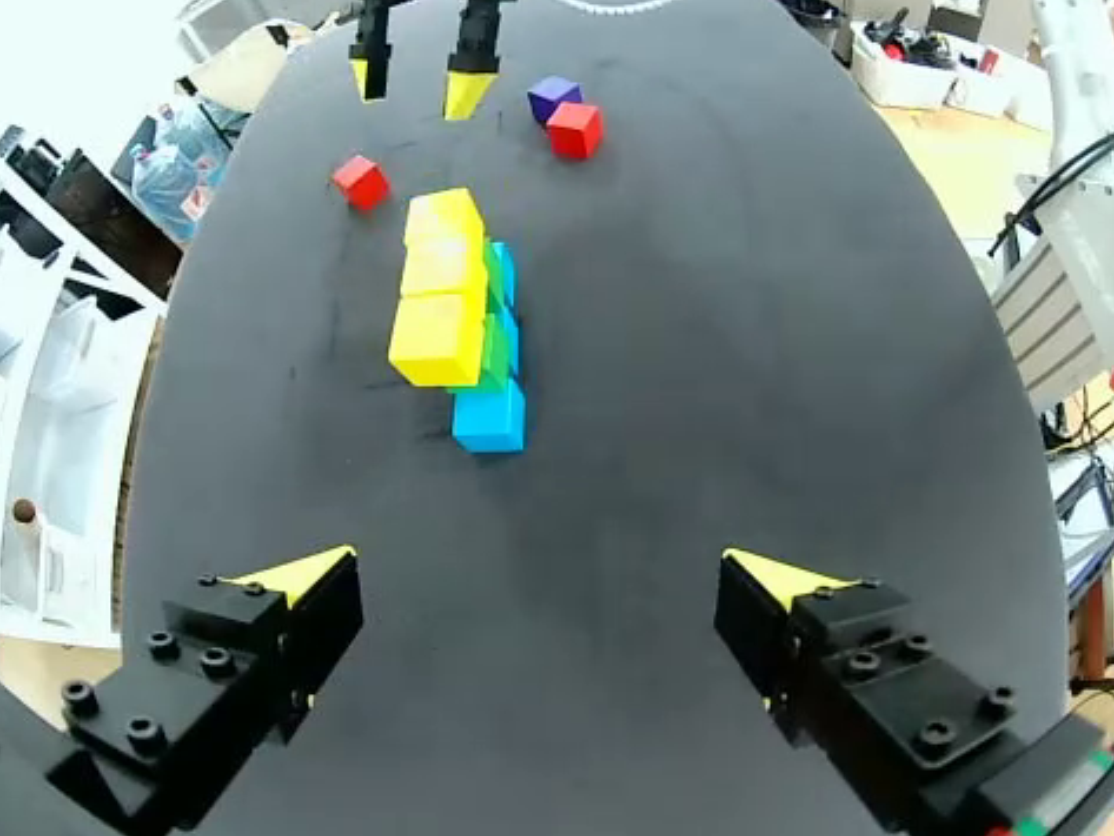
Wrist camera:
### Would the purple cube at (547, 93) need a longer hook than the yellow cube at (436, 328) to pull it in to the camera?
Yes.

### Assuming identical actual sizes, which would cover more pixels: the purple cube at (547, 93) or the yellow cube at (436, 328)?
The yellow cube.

### Tearing strips off a print of this image starting at its top, which of the purple cube at (547, 93) or the yellow cube at (436, 328) is torn away first?
The purple cube.

